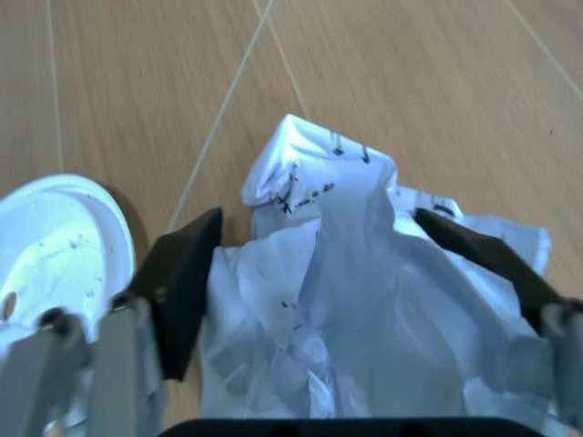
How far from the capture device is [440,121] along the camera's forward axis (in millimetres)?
174

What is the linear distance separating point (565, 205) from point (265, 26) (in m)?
0.195

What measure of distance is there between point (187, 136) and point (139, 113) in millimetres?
37

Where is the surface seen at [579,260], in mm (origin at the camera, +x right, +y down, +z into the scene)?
(147, 15, 147)

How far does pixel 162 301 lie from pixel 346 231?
0.251 ft

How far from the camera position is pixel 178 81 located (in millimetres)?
198

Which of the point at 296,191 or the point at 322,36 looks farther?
the point at 322,36

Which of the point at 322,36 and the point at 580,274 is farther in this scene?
the point at 322,36

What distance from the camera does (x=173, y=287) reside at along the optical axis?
0.082 m

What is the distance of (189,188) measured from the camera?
17.6 cm

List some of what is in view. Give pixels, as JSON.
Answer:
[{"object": "crumpled white paper", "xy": [363, 300]}]

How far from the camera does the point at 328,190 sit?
136mm

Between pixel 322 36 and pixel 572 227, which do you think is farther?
pixel 322 36

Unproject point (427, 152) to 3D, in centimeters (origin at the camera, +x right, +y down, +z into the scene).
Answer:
(8.0, -3.0, 16.9)

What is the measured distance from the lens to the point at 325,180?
0.456 feet

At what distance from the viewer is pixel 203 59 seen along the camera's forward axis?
0.201m

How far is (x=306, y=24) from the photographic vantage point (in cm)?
20.2

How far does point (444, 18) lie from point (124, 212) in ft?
0.730
